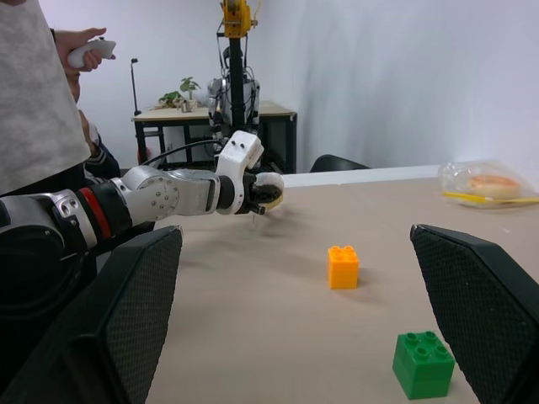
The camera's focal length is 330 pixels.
With a horizontal ruler's zero at the left edge of the photo, which has the larger reading, the yellow-orange cube at pixel column 343, row 261 or the green cube at pixel column 424, row 365?
A. the green cube
B. the yellow-orange cube
Answer: A.
If you spun the picture half a turn, which of the yellow-orange cube at pixel column 343, row 261 or the green cube at pixel column 424, row 365 would sit higher in the frame?
A. the yellow-orange cube
B. the green cube
Answer: B.
When pixel columns are numbered from the left, which object has the smaller column index, the green cube at pixel column 424, row 365 or the yellow-orange cube at pixel column 343, row 261?
A. the yellow-orange cube
B. the green cube
Answer: A.
To drag a selection box from the center of the green cube at pixel column 424, row 365 to the center of the yellow-orange cube at pixel column 343, row 261 in top-origin pixel coordinates, would the y displacement be negative or positive?
A. negative
B. positive
Answer: A.
